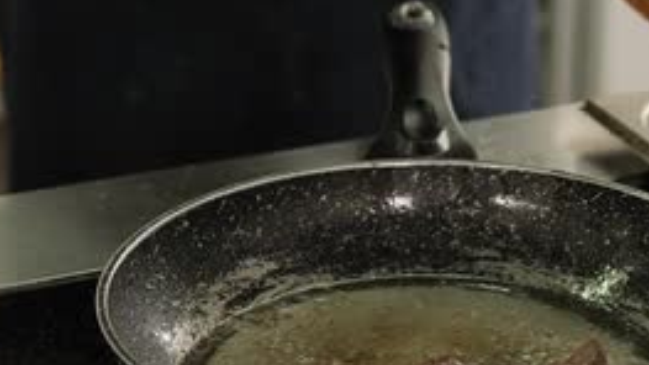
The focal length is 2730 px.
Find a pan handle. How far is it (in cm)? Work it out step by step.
Position in the image: (420, 87)
Edge pixels: (413, 1), (423, 156)
Size in pixels = √((423 - 413)² + (156 - 1)²) = 155 px
Actual size ≈ 7.2 cm
Distance from the camera = focal length · actual size / size in pixels = 2730 · 7.2 / 155 = 126.8 cm
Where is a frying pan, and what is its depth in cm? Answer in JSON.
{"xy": [433, 240], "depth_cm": 122.0}
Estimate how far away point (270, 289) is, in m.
1.193
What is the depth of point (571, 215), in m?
1.212
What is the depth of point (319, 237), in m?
1.215
